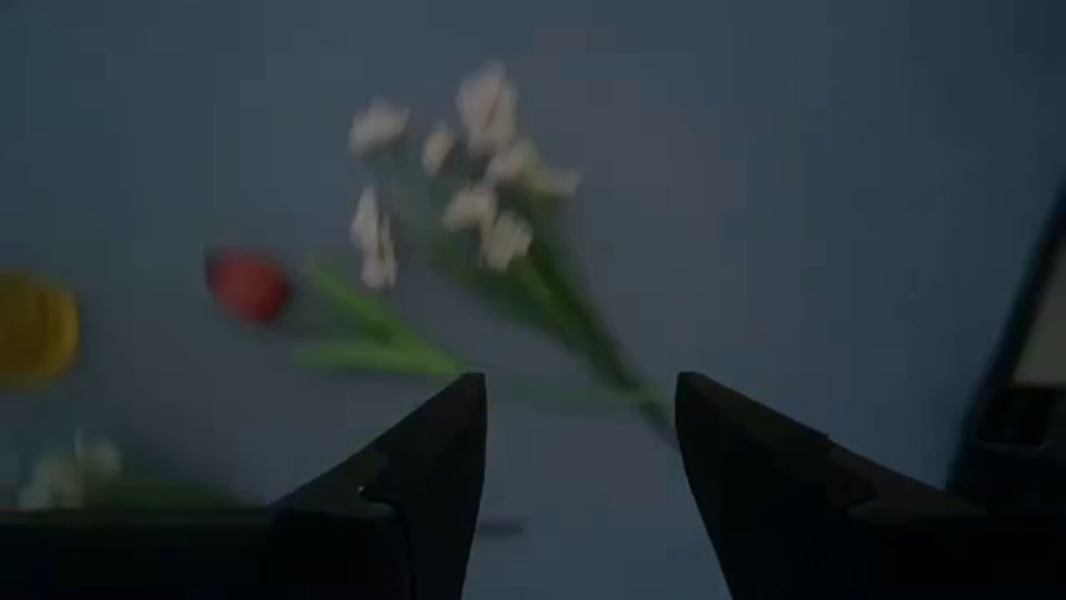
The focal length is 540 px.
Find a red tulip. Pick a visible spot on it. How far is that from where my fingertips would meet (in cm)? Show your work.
Where the fingertips would meet: at (586, 399), depth ≈ 11.0 cm
Red tulip: at (250, 285), depth ≈ 29.8 cm
Forward = object depth - fingertip depth = 29.8 - 11.0 = 18.8 cm
Right of the fingertips ≈ -16.9 cm
Down from the fingertips ≈ -3.0 cm
Distance = sqrt(forward^2 + right^2 + down^2) = sqrt(18.8^2 + (-16.9)^2 + (-3.0)^2) = 25.5 cm
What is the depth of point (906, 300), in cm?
37.0
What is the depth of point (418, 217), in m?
0.341
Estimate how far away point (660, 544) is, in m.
0.324
